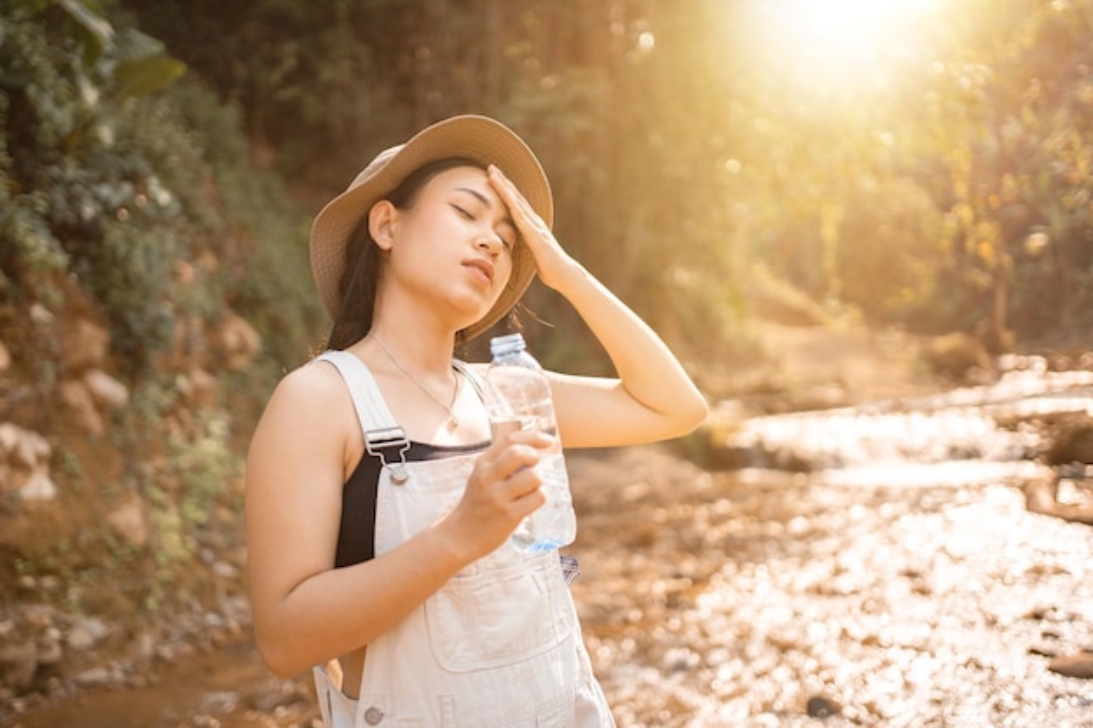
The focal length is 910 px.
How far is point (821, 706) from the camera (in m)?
3.465
